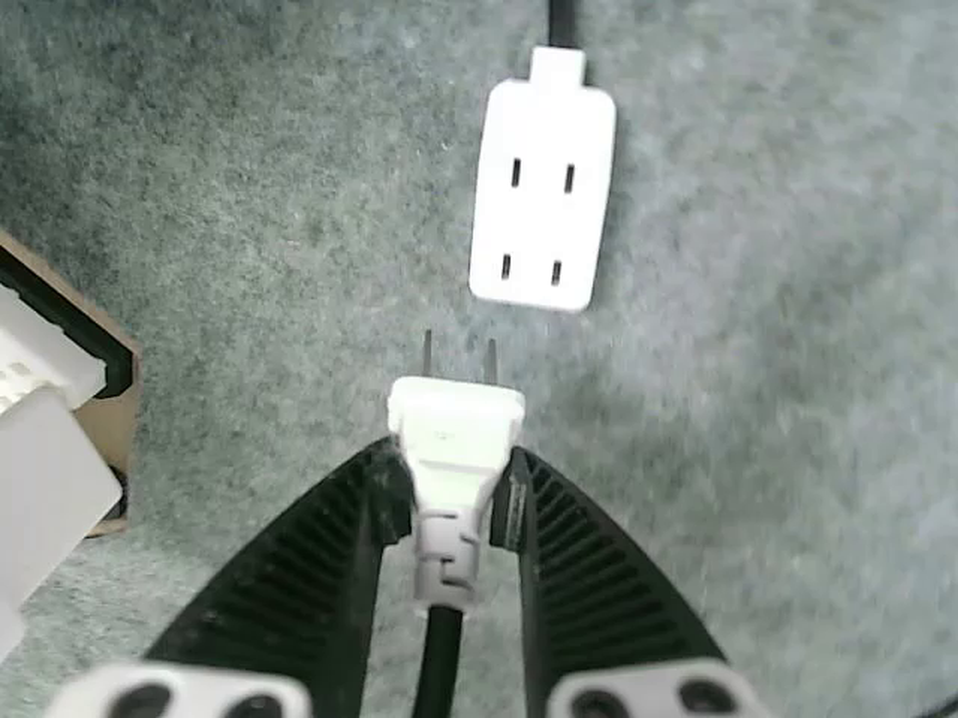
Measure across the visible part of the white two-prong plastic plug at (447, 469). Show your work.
True size ~ 4.0 cm
Endpoints: (430, 607), (459, 381)
Size in pixels = sqrt((459 - 430)**2 + (607 - 381)**2) = 228 px
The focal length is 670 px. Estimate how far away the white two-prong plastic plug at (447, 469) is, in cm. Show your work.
Depth = focal length * true size / size in pixels = 670 * 4.0 / 228 = 11.8 cm
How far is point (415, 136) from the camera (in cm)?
16.8
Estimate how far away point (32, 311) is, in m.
0.203
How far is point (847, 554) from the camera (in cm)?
21.1
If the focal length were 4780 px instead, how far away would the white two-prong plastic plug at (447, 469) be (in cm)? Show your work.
Depth = focal length * true size / size in pixels = 4780 * 4.0 / 228 = 83.9 cm
